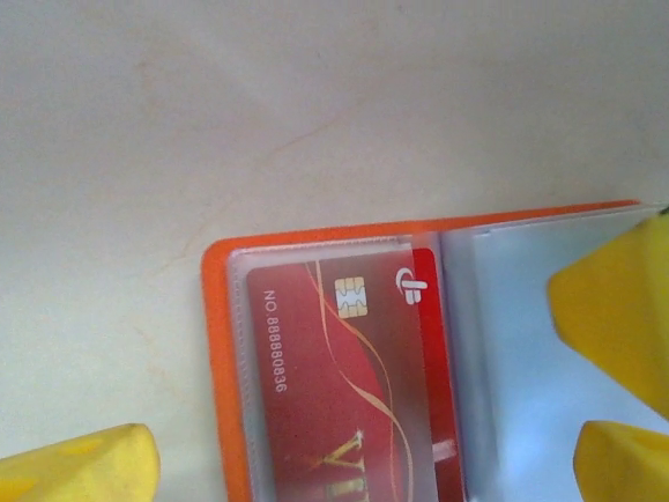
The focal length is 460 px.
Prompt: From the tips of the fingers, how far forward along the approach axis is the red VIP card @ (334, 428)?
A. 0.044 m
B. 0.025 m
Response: B.

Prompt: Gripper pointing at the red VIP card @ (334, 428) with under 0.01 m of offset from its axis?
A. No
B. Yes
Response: A.

